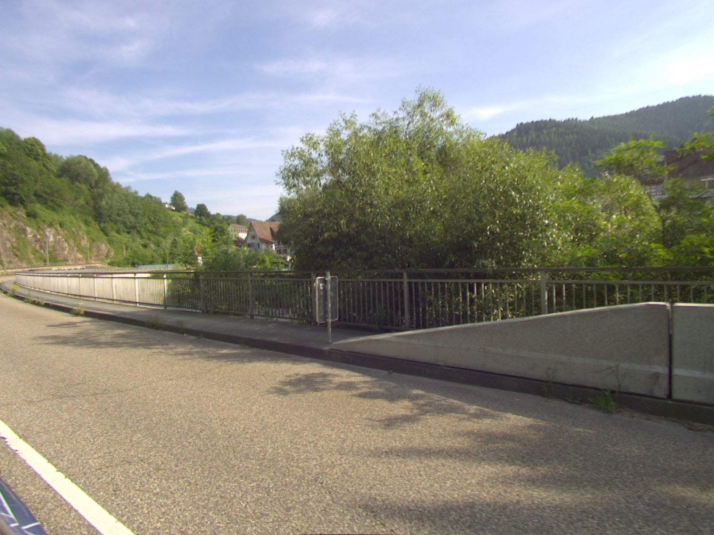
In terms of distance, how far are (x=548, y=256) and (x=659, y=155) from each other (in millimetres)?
2084

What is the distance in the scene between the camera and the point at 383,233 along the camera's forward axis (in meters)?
8.89

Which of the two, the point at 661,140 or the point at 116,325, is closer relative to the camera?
the point at 661,140

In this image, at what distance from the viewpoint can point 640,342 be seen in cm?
462

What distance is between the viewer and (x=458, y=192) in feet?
28.9

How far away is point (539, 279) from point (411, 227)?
2556 millimetres

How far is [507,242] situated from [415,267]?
7.46ft

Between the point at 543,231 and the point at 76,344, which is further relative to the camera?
the point at 76,344

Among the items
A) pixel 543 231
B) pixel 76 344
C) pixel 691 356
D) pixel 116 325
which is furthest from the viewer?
pixel 116 325

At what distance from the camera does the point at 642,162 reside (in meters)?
5.40

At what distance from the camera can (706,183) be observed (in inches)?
201

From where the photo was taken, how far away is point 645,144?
5.24m

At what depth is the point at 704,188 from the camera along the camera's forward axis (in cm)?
509

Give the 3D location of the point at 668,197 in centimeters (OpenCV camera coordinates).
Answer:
(379, -83, 551)

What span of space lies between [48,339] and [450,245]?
30.1ft

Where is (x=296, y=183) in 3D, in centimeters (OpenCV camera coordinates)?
(-137, -185, 1003)

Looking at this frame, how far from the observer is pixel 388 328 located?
27.4 ft

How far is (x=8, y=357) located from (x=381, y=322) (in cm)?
686

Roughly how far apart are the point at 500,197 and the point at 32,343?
9.90 m

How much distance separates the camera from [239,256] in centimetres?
1297

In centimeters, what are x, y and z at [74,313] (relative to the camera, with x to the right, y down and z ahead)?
(-1015, 161, 1580)

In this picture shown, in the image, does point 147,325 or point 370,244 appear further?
point 147,325

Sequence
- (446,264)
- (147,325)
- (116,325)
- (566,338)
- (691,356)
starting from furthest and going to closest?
(116,325), (147,325), (446,264), (566,338), (691,356)
